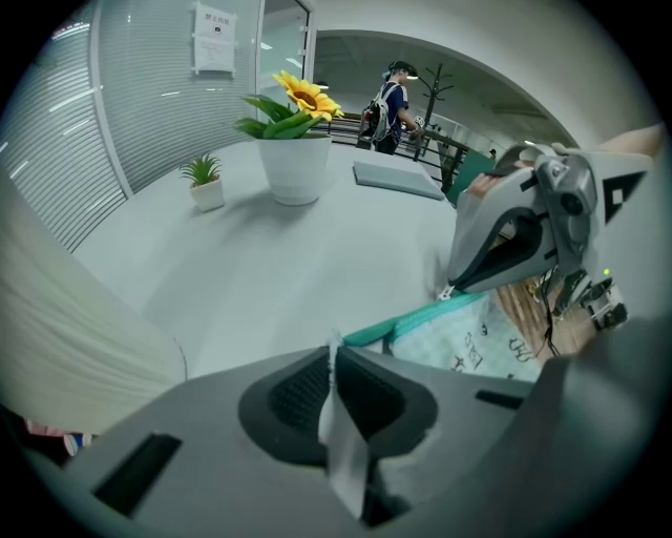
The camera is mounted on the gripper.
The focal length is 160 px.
1. Depth of the spot at pixel <368, 183> from the viewer (inches)? Reply in plain English.
It's roughly 12.0 inches from the lens.
2. Would you say the spot at pixel <286, 233> sits under 4 inches away from the camera?
no
3. What distance separates the spot at pixel <428, 242> from the camera (inches)? Reply in plain English.
Maybe 8.1 inches.
